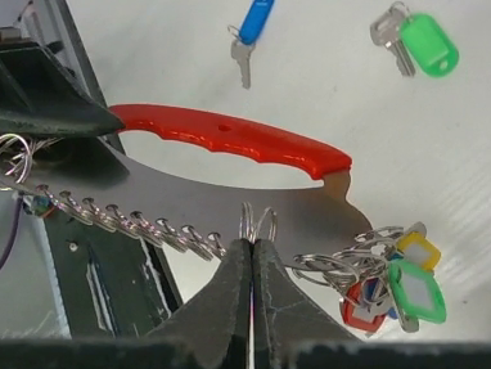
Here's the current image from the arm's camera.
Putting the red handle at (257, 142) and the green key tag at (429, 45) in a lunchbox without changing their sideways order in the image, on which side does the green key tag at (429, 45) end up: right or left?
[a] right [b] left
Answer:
a
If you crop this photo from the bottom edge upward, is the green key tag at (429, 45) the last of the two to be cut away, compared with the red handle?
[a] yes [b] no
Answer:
a
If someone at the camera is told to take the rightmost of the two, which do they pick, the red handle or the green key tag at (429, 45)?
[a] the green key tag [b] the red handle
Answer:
a
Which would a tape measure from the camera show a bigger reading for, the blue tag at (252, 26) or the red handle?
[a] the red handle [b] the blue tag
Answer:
b
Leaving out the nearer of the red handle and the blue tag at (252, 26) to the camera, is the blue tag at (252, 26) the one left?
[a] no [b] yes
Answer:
b
